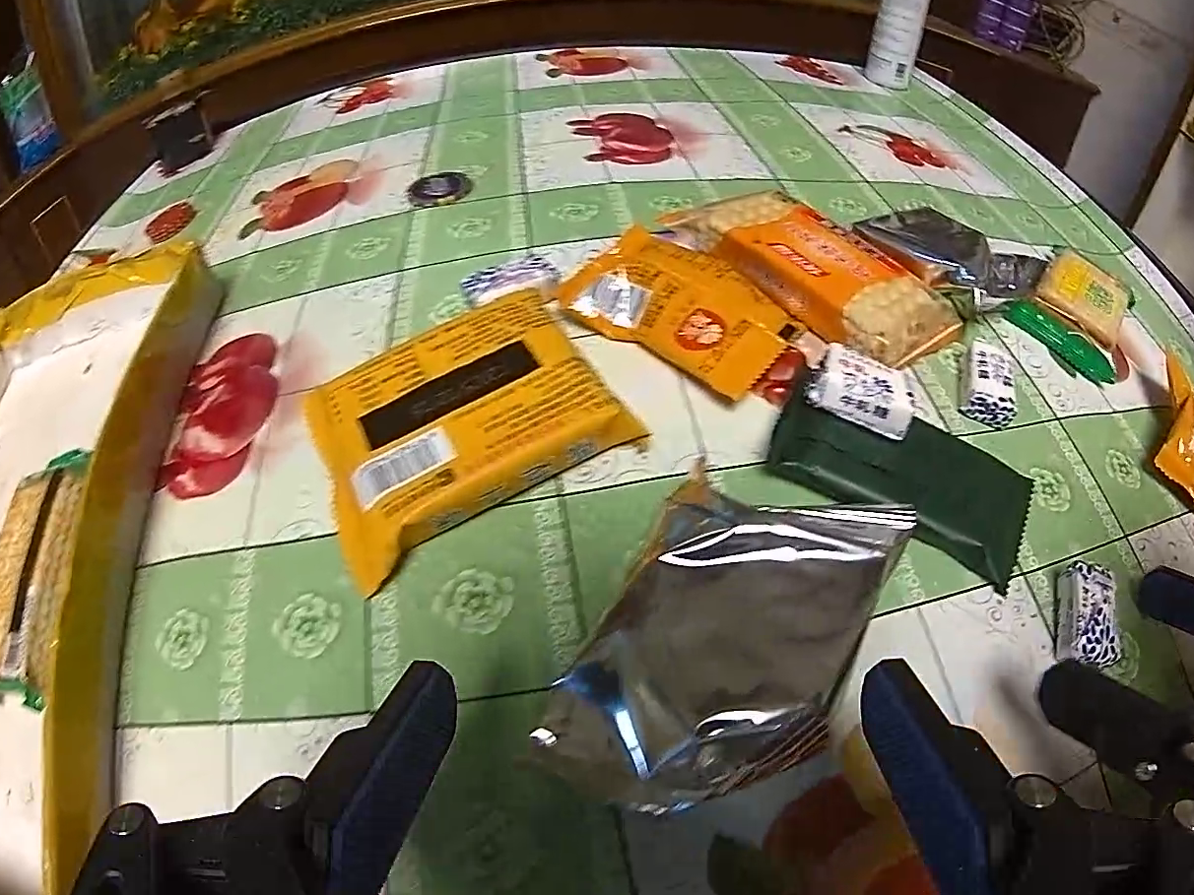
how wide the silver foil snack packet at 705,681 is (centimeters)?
Roughly 5.6 centimeters.
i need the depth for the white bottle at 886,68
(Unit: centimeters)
44.1 centimeters, roughly.
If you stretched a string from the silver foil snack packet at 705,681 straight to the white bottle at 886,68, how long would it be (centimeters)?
It comes to 59.0 centimeters.
